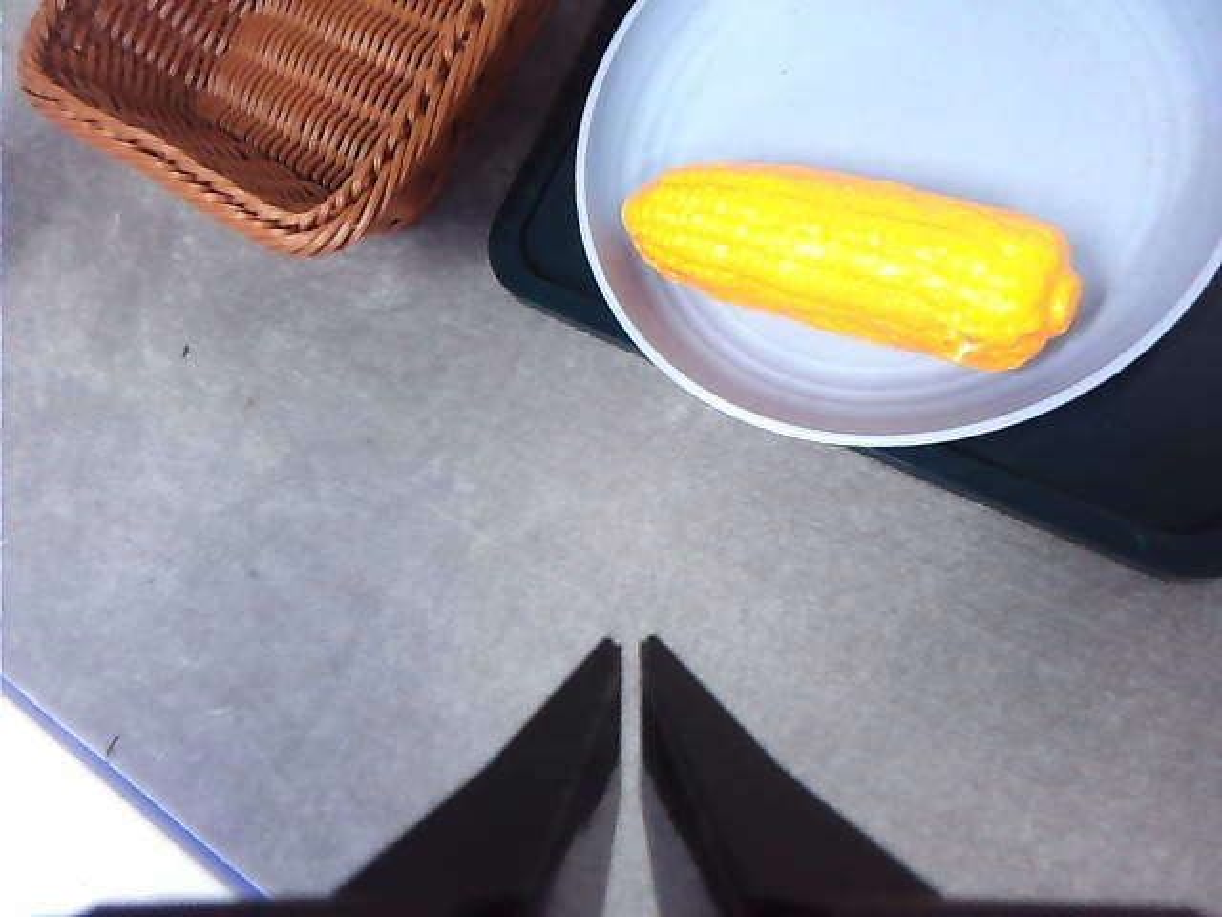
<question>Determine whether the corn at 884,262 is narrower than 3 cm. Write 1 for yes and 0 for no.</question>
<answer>0</answer>
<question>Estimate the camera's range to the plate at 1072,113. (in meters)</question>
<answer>Around 0.271 m</answer>
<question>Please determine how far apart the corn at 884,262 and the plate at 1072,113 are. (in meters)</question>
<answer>Around 0.094 m</answer>
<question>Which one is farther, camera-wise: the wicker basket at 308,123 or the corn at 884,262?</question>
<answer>The wicker basket</answer>
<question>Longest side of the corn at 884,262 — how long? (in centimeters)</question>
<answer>Around 13.4 cm</answer>
